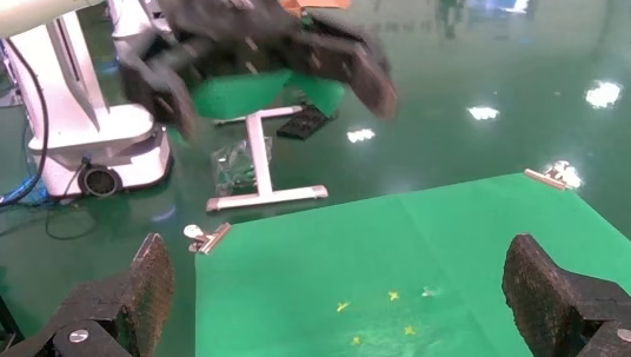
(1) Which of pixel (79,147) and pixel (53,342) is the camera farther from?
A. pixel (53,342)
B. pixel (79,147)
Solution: B. pixel (79,147)
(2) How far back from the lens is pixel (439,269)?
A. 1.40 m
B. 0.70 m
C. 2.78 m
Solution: B. 0.70 m
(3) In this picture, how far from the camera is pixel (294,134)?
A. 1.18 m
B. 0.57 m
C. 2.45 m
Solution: C. 2.45 m
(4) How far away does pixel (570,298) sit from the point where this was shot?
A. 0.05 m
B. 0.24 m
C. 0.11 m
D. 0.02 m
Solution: C. 0.11 m
